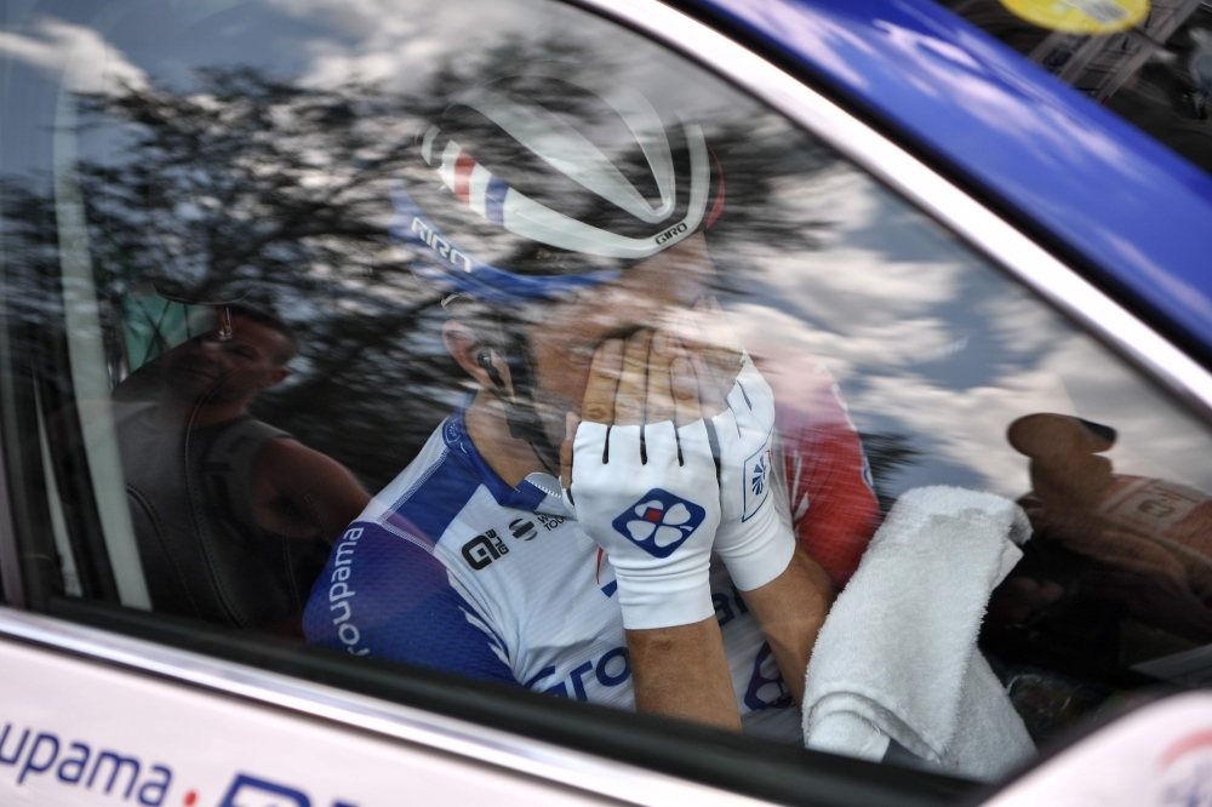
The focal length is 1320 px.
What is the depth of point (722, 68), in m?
0.816
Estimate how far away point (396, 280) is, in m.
0.974
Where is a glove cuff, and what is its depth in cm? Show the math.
Position in the image: (664, 601)
Endpoints: (618, 604), (710, 599)
Size in the image = √((710 − 618)² + (604 − 599)²) = 92 px
Real size ≈ 6.7 cm
Distance = focal length × real size ÷ size in the image = 1320 × 6.7 ÷ 92 = 96.1 cm
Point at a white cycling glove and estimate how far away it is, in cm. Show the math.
Position in the image: (750, 484)
Endpoints: (743, 355), (755, 588)
Size in the image = √((755 − 743)² + (588 − 355)²) = 233 px
Real size ≈ 16.8 cm
Distance = focal length × real size ÷ size in the image = 1320 × 16.8 ÷ 233 = 95.2 cm
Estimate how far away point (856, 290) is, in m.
0.844
